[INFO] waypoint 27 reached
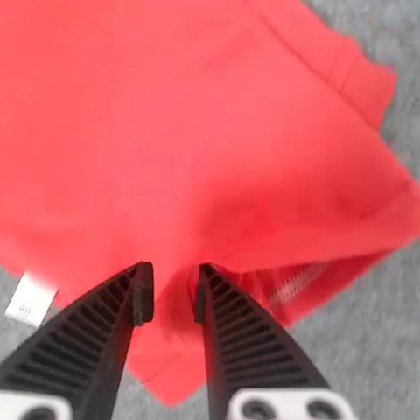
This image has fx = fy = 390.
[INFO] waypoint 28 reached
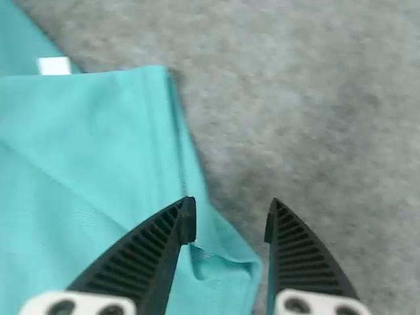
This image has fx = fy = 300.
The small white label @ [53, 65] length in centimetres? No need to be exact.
2 centimetres.
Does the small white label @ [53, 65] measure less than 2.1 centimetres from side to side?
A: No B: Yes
B
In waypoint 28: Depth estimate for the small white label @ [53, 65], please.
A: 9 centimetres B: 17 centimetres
B
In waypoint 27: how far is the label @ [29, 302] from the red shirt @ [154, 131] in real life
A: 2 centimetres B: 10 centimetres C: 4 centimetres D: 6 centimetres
B
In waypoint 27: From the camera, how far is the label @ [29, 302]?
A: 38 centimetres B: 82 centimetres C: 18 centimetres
C
